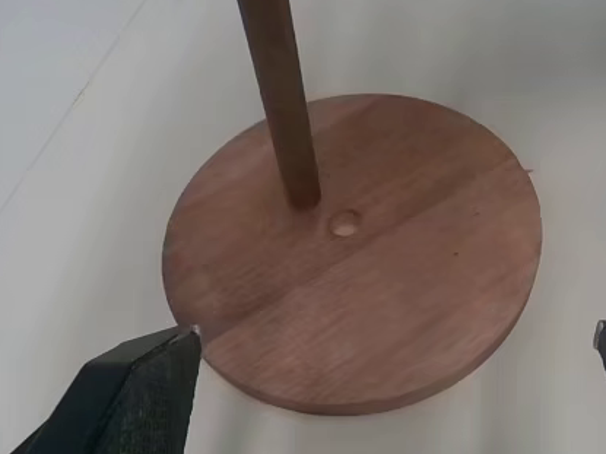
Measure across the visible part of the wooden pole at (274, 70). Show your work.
Physical size ~ 1.3 cm
Edge pixels: (255, 75), (298, 65)
Size in the image = sqrt((298 - 255)**2 + (75 - 65)**2) = 44 px
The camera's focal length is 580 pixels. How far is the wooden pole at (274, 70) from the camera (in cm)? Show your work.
Depth = focal length * physical size / size in the image = 580 * 1.3 / 44 = 17.1 cm
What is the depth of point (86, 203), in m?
0.26
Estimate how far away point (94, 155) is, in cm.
27.4
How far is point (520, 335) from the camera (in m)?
0.20
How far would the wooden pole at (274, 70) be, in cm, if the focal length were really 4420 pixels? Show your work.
Depth = focal length * physical size / size in the image = 4420 * 1.3 / 44 = 130.6 cm
